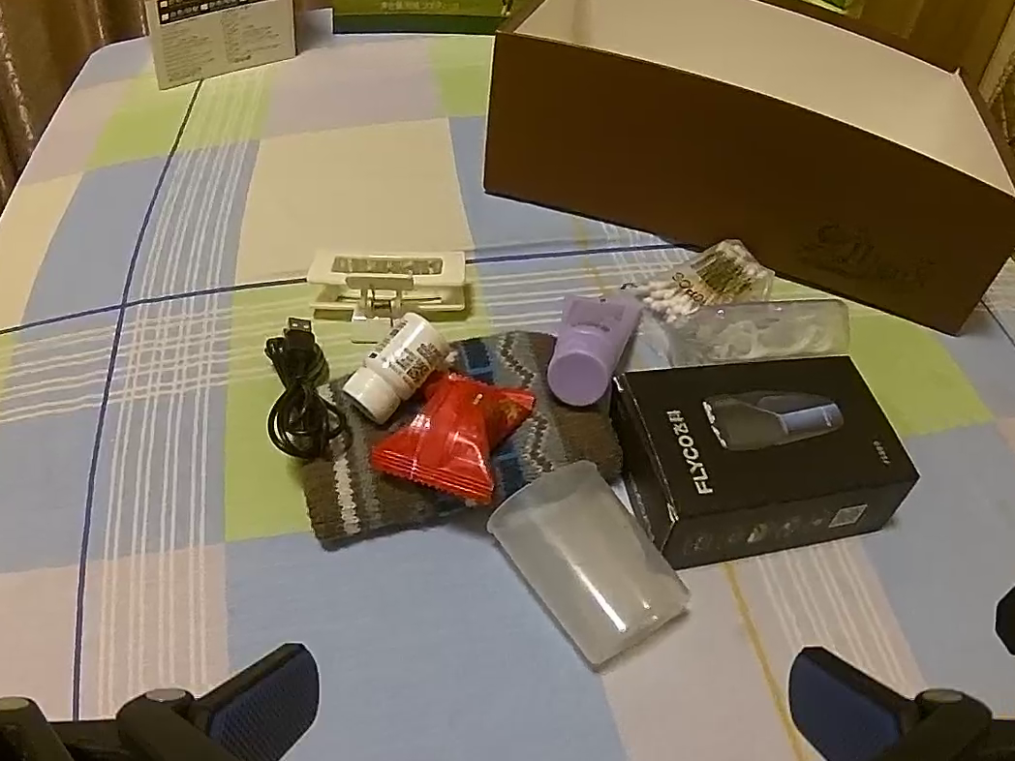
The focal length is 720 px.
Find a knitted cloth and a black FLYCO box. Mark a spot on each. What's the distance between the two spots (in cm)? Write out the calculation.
Knitted cloth: at (350, 498), depth ≈ 29.2 cm
Black FLYCO box: at (743, 459), depth ≈ 29.6 cm
Offset across the image ≈ 16.5 cm
Depth offset = 29.6 − 29.2 = 0.4 cm
Straight-line distance = √(offset across the image² + depth offset²) = √(16.5² + 0.4²) = 16.5 cm
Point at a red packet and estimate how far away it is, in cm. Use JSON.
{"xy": [463, 419], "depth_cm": 28.9}
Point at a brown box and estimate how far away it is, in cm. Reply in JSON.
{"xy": [694, 109], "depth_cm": 36.6}
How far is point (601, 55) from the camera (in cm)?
35.2
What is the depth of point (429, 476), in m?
0.284
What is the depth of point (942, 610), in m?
0.315
